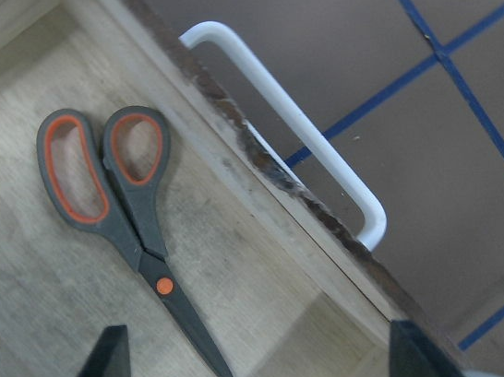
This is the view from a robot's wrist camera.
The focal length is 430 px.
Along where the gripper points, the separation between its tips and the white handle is 91 millimetres.
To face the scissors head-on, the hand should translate 70 millimetres left and 21 millimetres up.
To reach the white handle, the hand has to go left.
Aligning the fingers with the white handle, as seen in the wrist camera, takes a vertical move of 129 millimetres up.
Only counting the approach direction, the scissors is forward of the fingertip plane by 95 millimetres.
